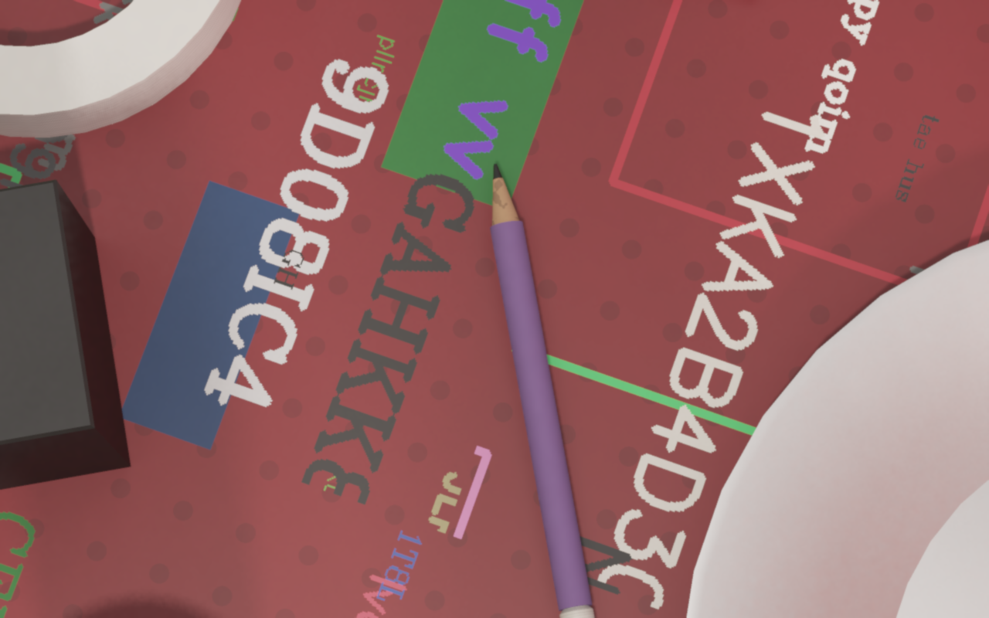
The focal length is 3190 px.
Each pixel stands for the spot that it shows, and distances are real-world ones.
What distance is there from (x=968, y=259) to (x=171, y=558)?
21.0 cm

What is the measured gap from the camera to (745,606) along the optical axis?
0.773 meters

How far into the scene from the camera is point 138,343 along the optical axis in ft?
2.638

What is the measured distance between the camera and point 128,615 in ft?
2.597

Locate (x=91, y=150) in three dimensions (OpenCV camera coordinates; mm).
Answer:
(-103, -40, 813)

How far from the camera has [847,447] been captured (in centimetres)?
78.2

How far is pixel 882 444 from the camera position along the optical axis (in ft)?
2.573

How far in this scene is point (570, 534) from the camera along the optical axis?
2.577 feet

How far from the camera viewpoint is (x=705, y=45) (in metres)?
0.816

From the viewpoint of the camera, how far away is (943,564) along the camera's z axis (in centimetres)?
78.7

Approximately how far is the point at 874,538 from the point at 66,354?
0.666 ft

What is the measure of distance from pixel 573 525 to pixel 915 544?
8.4cm

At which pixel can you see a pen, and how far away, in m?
(538,406), 0.791 m

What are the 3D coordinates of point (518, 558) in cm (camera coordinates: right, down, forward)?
(0.6, 6.2, 79.3)

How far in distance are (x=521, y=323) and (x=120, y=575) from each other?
118 mm
